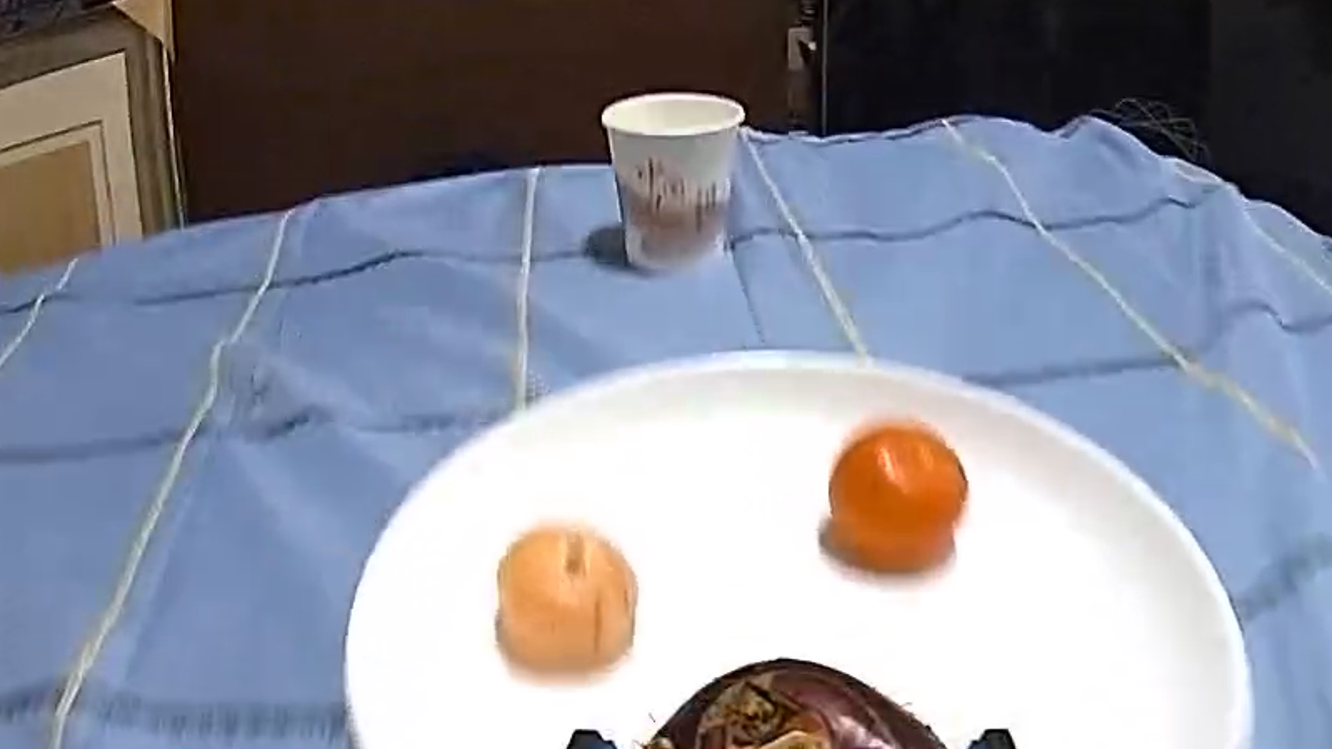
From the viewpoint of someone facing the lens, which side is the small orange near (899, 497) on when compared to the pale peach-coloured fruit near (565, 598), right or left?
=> Left.
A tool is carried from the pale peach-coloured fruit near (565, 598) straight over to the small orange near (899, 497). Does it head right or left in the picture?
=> Right.
